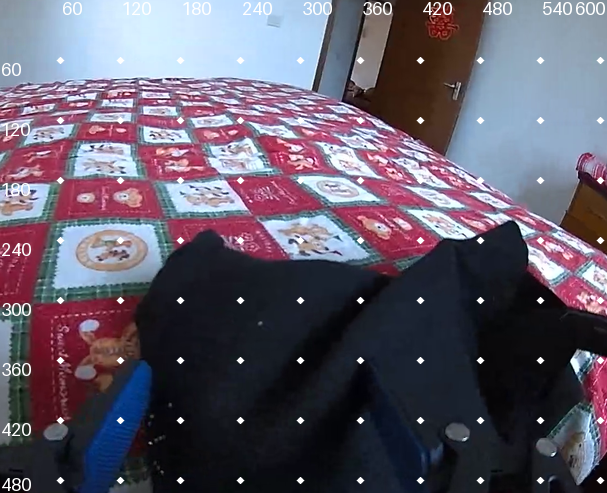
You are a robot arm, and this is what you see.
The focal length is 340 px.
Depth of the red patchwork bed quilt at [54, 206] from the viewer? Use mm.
230
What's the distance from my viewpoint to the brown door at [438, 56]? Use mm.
2310
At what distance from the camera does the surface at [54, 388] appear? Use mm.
114
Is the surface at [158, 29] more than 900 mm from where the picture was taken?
yes
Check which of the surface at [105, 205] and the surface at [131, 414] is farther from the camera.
surface at [105, 205]
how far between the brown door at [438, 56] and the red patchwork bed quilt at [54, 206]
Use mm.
2903
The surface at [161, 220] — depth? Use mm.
261
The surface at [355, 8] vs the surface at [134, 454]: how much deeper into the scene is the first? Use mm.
3598
